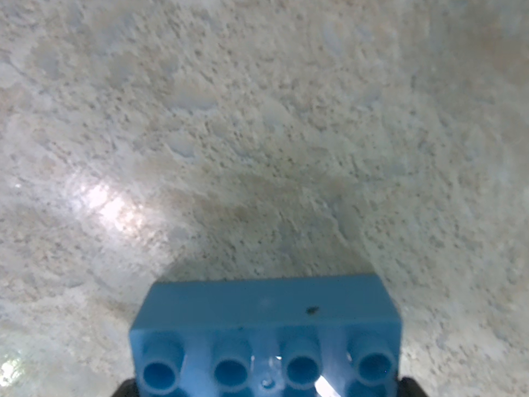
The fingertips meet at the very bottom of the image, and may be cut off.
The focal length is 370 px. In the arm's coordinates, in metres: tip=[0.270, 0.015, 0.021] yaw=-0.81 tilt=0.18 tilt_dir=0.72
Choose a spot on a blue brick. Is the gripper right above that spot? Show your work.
Blue brick: pixel (264, 320)
Going straight down, the gripper lands at: (269, 393)
Offset right in the picture ~ -0.001 m
Offset up in the picture ~ 0.023 m
Picture right, in the arm's axes = (cos(yaw), sin(yaw)) = (cos(-0.81), sin(-0.81)) = (0.689, -0.724)
Picture up, in the arm's axes = (-sin(yaw), cos(yaw)) = (0.724, 0.689)
Move = offset right * picture right + offset up * picture up = -0.001 * (0.689, -0.724) + 0.023 * (0.724, 0.689) = (0.016, 0.017) m
Target = tip + move = (0.270, 0.015) + (0.016, 0.017) = (0.286, 0.032) m
Distance to move = sqrt(0.016**2 + 0.017**2) = 0.023 m
Lined up (within 0.02 m)? 0.023 >= 0.02, so no
